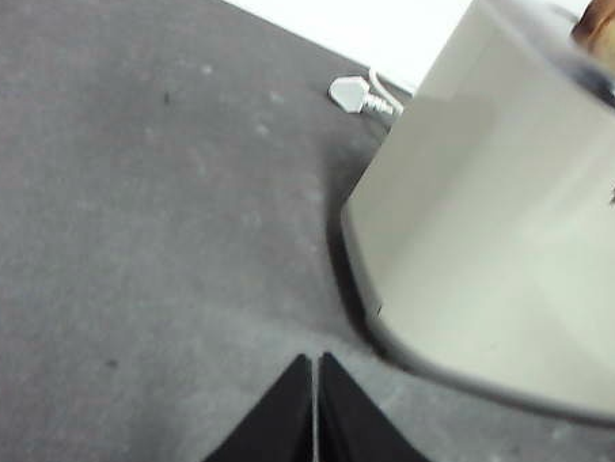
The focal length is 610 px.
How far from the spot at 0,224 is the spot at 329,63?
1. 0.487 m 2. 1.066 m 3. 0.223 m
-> 1
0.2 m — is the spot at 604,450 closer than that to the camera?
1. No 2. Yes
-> 1
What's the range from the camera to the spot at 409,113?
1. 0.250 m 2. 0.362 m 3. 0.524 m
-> 2
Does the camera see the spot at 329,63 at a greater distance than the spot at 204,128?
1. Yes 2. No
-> 1
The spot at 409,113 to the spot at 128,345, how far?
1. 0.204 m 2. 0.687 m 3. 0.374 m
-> 1
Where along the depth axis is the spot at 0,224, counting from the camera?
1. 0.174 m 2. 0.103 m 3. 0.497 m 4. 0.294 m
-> 4
